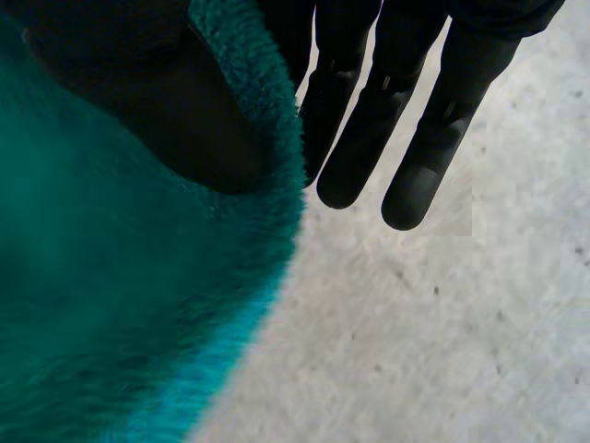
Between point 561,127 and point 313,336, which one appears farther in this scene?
point 561,127

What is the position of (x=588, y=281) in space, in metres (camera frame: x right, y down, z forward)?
(0.491, 0.103, 0.595)

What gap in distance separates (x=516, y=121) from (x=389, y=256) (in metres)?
0.36

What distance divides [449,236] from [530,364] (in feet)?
0.74

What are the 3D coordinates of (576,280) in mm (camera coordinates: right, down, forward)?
(470, 102, 594)

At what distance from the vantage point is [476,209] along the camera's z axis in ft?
2.02

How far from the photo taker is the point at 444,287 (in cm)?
57.6

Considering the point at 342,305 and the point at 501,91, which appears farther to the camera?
the point at 501,91

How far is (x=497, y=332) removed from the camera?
0.56m

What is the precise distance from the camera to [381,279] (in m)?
0.57

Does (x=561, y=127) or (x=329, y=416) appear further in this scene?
(x=561, y=127)

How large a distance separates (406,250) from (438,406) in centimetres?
23.4

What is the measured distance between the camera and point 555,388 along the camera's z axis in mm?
546

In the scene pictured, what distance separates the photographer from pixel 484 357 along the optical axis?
551 mm

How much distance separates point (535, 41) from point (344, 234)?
0.56m

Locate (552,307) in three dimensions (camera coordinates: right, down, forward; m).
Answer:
(0.420, 0.144, 0.579)

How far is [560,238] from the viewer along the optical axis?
61.2 centimetres

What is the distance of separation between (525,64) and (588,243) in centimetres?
36.0

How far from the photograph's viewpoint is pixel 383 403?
0.52m

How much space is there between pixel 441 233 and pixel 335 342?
0.25 metres

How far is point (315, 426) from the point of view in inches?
20.08
